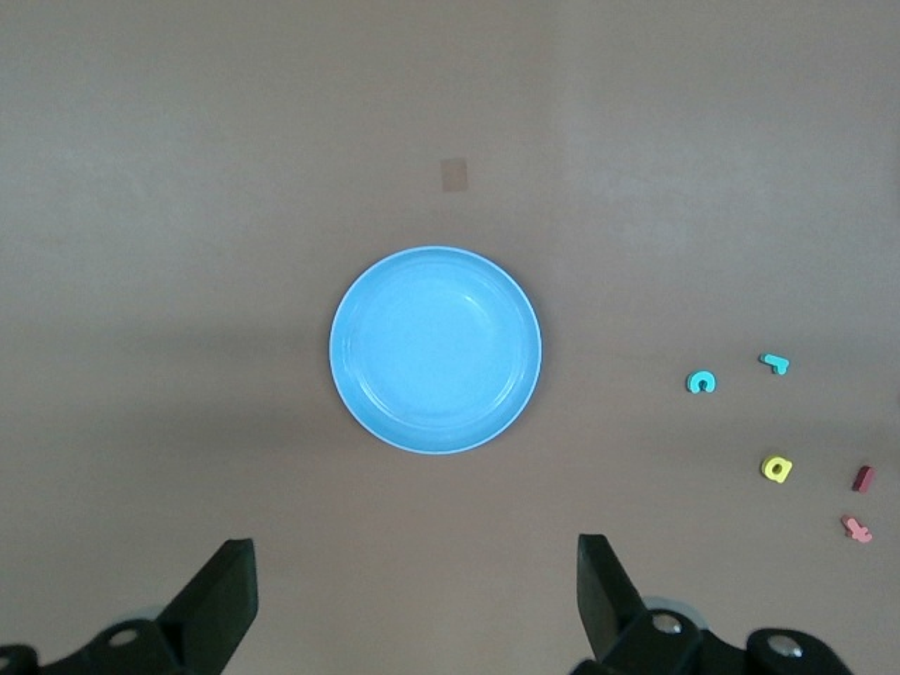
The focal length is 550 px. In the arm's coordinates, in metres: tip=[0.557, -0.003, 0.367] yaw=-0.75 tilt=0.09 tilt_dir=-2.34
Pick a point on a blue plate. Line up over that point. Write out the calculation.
Blue plate: pixel (438, 350)
Going straight down, the gripper lands at: (444, 341)
Error right in the picture ~ -0.007 m
Error up in the picture ~ -0.009 m
Picture right, in the arm's axes = (cos(yaw), sin(yaw)) = (cos(-0.75), sin(-0.75)) = (0.732, -0.682)
Picture up, in the arm's axes = (-sin(yaw), cos(yaw)) = (0.682, 0.732)
Move = error right * picture right + error up * picture up = -0.007 * (0.732, -0.682) + (-0.009) * (0.682, 0.732) = (-0.011, -0.002) m
Goal = tip + move = (0.557, -0.003) + (-0.011, -0.002) = (0.546, -0.005) m
Length of the move = sqrt((-0.011)**2 + (-0.002)**2) = 0.011 m
Already lined up (within 0.02 m)? 0.011 < 0.02, so yes
